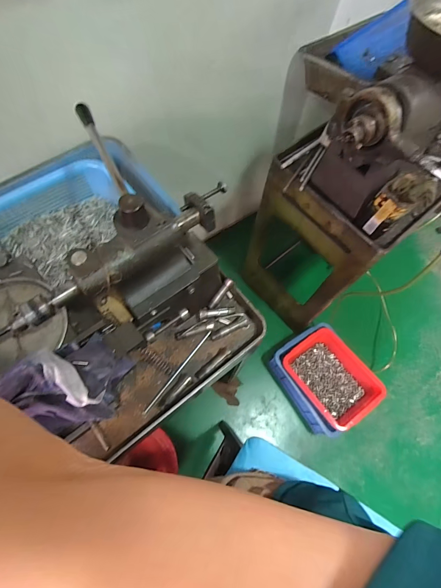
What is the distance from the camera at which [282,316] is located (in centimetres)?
124.6

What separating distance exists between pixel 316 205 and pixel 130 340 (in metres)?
0.565

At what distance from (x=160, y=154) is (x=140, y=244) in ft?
2.068

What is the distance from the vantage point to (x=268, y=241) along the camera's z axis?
1190mm

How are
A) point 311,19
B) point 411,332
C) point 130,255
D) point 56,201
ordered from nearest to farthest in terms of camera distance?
point 130,255 → point 56,201 → point 311,19 → point 411,332

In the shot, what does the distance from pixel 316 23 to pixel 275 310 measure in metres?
0.940

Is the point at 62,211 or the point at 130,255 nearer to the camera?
the point at 130,255

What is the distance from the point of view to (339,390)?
3.644ft

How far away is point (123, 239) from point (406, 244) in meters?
1.308

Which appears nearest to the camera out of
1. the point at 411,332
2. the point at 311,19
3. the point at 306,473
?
the point at 306,473

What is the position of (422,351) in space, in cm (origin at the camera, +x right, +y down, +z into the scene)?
(91.2, 25.8, 132.8)

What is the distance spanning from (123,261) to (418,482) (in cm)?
139.2

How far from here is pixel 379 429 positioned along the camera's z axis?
1179 mm

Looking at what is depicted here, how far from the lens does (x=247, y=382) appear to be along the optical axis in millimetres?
1211

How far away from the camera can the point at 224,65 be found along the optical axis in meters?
0.742

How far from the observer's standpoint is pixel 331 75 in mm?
816

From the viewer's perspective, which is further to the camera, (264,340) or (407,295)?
(407,295)

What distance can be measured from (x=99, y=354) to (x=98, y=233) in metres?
0.337

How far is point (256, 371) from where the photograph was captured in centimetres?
123.0

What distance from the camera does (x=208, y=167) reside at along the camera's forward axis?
101.5 cm

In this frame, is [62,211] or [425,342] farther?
[425,342]

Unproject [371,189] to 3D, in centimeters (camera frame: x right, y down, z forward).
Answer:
(33.0, -22.8, 64.0)

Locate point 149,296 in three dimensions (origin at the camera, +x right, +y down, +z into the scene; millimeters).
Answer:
(-110, 4, 459)
